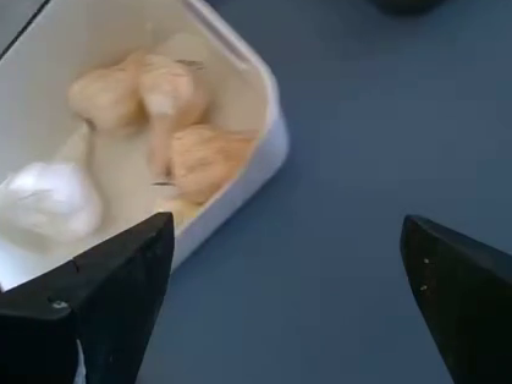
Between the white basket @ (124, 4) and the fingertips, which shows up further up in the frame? the white basket @ (124, 4)
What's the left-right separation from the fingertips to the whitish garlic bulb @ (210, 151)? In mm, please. left by 29 millimetres
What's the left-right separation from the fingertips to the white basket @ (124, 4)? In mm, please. left by 83 millimetres
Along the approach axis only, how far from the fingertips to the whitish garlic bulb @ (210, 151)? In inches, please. 4.3 inches
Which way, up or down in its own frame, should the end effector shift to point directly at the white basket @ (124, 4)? up
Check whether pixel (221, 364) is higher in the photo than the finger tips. no
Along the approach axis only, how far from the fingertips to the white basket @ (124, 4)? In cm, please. 15.7 centimetres
